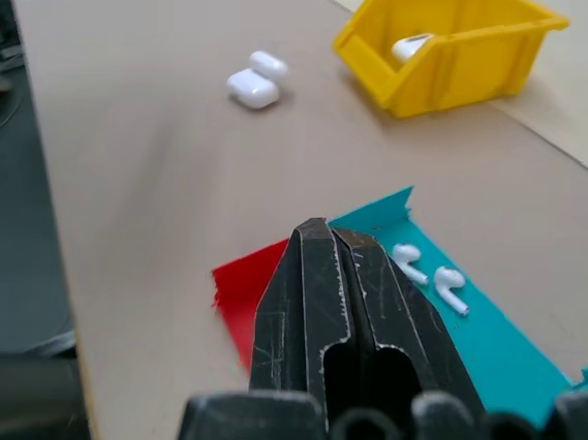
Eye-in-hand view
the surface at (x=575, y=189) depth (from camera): 0.304 metres
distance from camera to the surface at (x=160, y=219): 0.289 metres
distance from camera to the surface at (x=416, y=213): 0.288 metres
